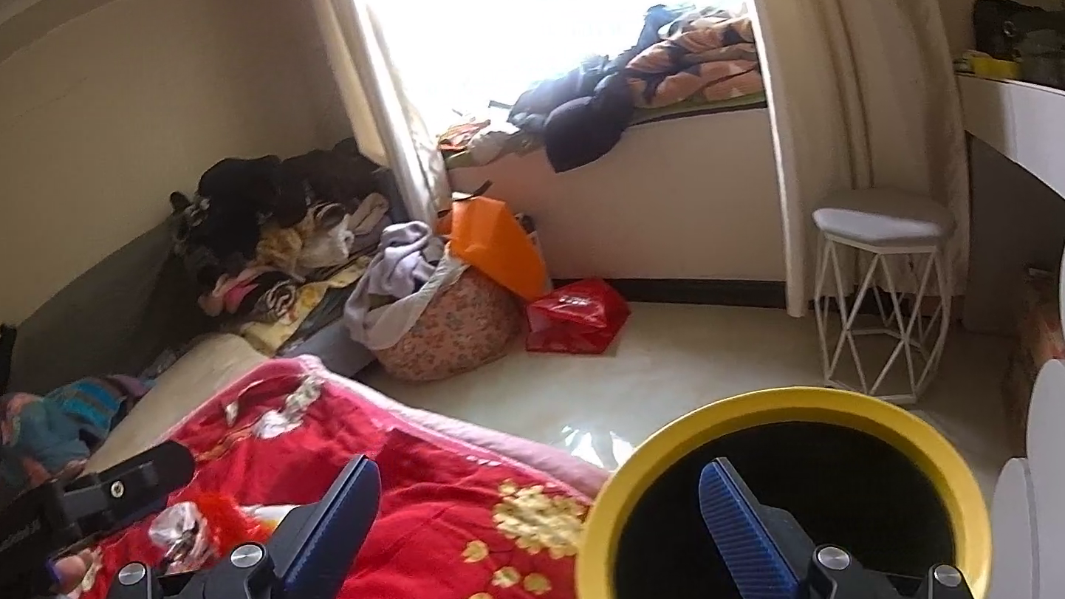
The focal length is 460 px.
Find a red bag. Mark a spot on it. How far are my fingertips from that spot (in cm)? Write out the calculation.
Where the fingertips would meet: at (545, 468), depth: about 12.9 cm
Red bag: at (582, 316), depth: about 146.9 cm
Forward = object depth - fingertip depth = 146.9 - 12.9 = 134.0 cm
Right of the fingertips: about 13.2 cm
Down from the fingertips: about -12.5 cm
Distance = sqrt(forward^2 + right^2 + down^2) = sqrt(134.0^2 + 13.2^2 + (-12.5)^2) = 135.2 cm
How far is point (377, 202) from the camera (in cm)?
178.7
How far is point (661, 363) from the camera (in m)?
1.30
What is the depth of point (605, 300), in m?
1.53
